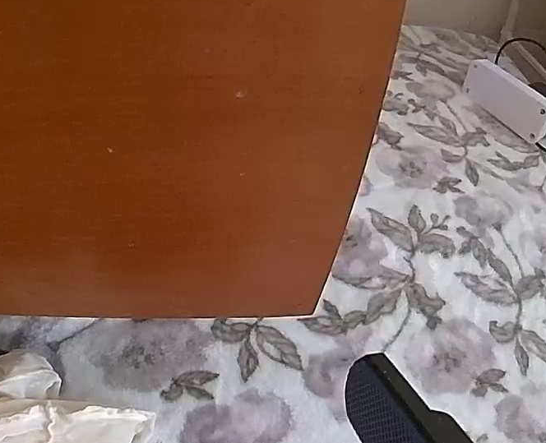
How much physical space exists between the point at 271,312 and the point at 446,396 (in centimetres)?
19.0

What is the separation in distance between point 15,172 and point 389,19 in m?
0.113

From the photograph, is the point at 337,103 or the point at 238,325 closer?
the point at 337,103

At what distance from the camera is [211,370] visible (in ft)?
1.034

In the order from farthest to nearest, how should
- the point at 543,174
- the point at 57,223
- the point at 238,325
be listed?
the point at 543,174 > the point at 238,325 > the point at 57,223

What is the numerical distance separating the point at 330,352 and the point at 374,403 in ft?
0.792

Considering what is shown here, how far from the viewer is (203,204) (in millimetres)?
155

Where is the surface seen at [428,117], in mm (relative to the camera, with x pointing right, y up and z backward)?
(178, 111, -540)

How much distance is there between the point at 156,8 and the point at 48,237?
8.9 cm

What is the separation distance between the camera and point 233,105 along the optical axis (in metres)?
0.130

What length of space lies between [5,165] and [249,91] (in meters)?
0.074

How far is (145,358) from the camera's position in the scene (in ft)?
1.027

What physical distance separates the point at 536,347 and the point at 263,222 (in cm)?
30.9

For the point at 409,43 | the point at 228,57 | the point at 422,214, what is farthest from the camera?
the point at 409,43

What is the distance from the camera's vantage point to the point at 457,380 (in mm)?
333

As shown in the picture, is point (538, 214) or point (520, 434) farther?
point (538, 214)

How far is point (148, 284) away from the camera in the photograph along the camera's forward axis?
182mm

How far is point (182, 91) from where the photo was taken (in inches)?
4.89

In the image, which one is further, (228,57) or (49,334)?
(49,334)

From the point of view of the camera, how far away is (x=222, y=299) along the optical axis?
0.194 metres

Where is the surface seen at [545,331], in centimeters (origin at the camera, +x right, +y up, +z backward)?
(23.2, -8.8, -37.0)

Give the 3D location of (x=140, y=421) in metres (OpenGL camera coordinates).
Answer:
(-0.067, -0.110, -0.254)

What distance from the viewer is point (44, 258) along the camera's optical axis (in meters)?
0.164
